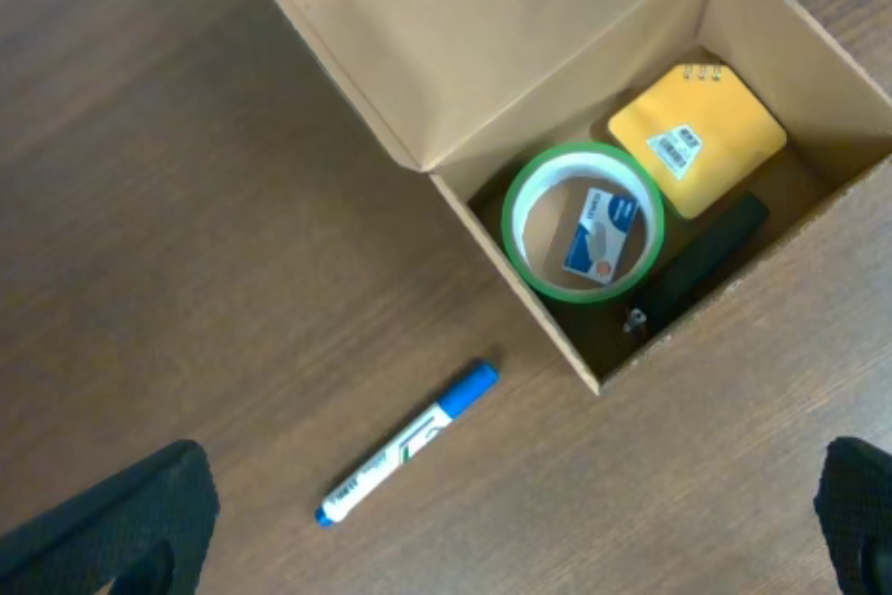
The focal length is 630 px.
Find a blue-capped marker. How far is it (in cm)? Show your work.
Location: (474, 384)
Endpoints: (319, 522), (492, 367)
Span in the image = sqrt((492 - 319)^2 + (522 - 367)^2) = 232 px
Actual span ≈ 13.8 cm
Depth = focal length * actual span / span in the image = 630 * 13.8 / 232 = 37.5 cm
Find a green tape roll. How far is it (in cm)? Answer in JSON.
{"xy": [589, 160], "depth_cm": 35.8}
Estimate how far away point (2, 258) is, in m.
0.437
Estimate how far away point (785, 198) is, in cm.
37.8
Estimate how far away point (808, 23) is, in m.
0.293
